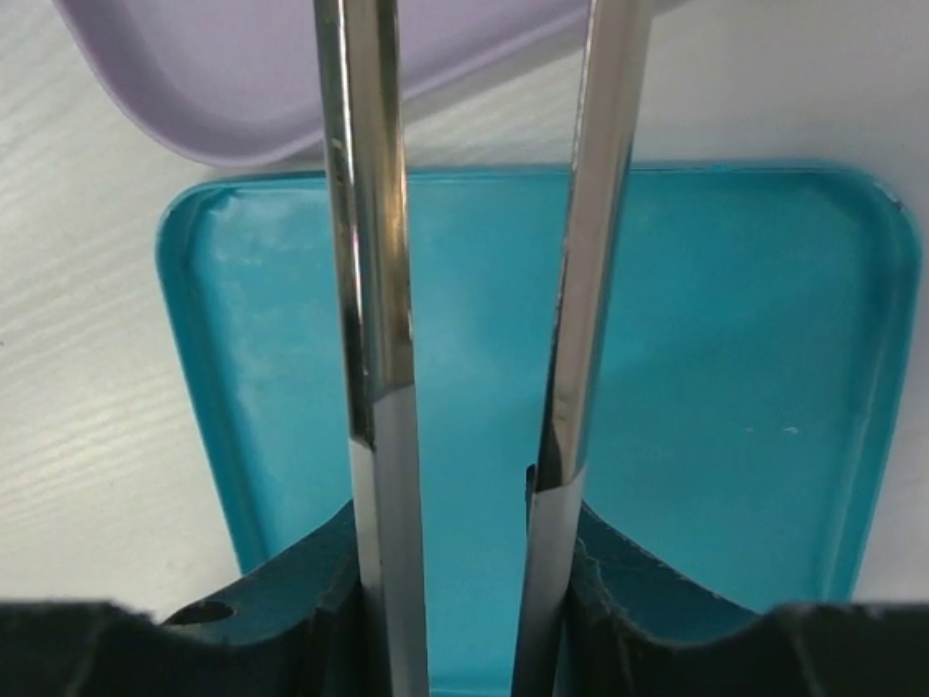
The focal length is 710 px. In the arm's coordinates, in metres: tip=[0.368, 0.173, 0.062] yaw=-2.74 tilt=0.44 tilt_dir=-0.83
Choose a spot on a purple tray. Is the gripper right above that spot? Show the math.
Purple tray: at (203, 64)
Going straight down, the gripper lands at: (496, 373)
Offset right in the image ≈ -0.073 m
Offset up in the image ≈ 0.077 m
Image right, in the arm's axes = (cos(yaw), sin(yaw)) = (cos(-2.74), sin(-2.74)) = (-0.920, -0.391)
Image up, in the arm's axes = (-sin(yaw), cos(yaw)) = (0.391, -0.920)
Move = offset right · image right + offset up · image up = -0.073 · (-0.920, -0.391) + 0.077 · (0.391, -0.920) = (0.097, -0.042) m
Target = tip + move = (0.368, 0.173) + (0.097, -0.042) = (0.465, 0.131) m
Length of the move = √(0.097² + (-0.042)²) = 0.106 m
Lined up (within 0.02 m)? 0.106 ≥ 0.02, so no
